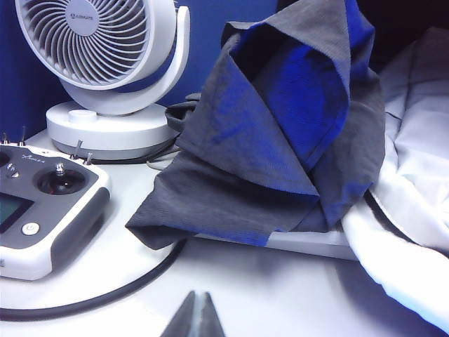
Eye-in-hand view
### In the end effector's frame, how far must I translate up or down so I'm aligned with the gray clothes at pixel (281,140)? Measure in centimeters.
3.5 centimeters down

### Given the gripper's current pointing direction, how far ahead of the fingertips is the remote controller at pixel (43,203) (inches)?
about 7.1 inches

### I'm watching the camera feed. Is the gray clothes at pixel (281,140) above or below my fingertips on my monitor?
above

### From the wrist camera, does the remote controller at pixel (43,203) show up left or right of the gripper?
left

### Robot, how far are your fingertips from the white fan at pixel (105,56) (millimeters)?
about 434 millimeters

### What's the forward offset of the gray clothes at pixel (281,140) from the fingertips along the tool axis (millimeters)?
about 195 millimeters

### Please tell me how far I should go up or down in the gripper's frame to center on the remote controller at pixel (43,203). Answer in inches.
3.7 inches down

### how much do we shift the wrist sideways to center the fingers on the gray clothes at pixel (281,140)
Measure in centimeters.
5.3 centimeters right

